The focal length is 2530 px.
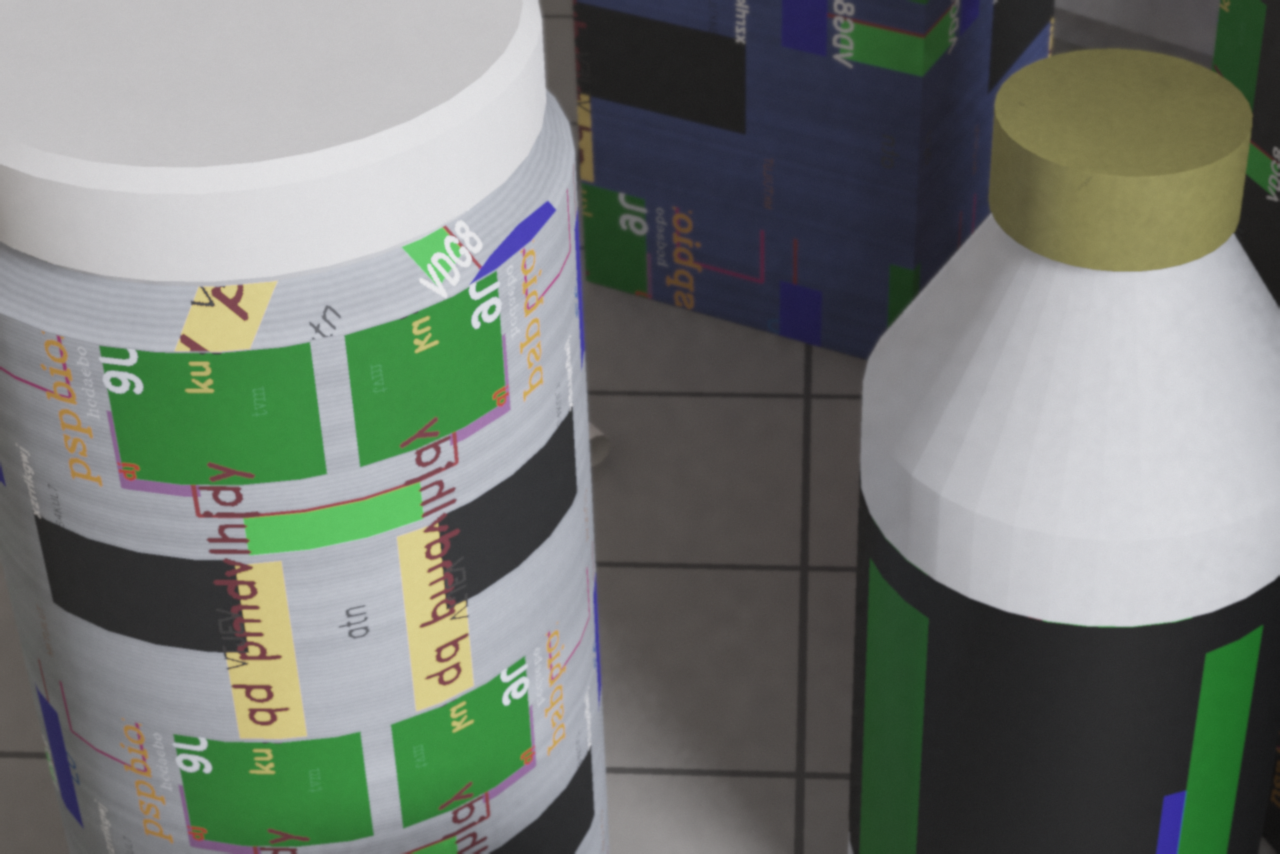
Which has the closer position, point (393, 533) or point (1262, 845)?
point (393, 533)

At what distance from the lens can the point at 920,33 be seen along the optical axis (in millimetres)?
444

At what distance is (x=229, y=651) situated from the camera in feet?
0.983

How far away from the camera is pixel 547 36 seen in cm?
60.2

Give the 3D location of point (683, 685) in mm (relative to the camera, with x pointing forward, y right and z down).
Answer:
(421, 7, 43)

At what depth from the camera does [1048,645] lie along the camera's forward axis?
0.312 meters

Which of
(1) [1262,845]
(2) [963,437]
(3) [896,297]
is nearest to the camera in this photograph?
(2) [963,437]

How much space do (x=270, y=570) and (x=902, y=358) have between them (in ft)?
0.275

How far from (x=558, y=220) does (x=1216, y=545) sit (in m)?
0.088

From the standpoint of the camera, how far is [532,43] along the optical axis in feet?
0.945

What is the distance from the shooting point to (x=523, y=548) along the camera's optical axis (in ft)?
1.018

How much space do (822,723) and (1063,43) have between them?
9.33 inches

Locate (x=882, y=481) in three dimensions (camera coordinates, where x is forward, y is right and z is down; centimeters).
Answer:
(32.0, 3.1, 0.7)

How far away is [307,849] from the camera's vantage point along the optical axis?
32.0cm

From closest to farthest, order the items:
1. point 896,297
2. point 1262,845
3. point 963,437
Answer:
1. point 963,437
2. point 1262,845
3. point 896,297

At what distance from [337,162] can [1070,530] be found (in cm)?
9.8

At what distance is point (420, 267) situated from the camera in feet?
0.918

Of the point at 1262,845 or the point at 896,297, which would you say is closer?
the point at 1262,845

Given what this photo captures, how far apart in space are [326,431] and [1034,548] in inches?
3.39

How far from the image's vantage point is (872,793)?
1.154 feet

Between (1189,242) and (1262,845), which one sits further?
(1262,845)

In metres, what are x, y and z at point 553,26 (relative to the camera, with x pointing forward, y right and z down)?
(0.606, -0.021, -0.096)

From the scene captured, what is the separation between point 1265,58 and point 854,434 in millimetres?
155
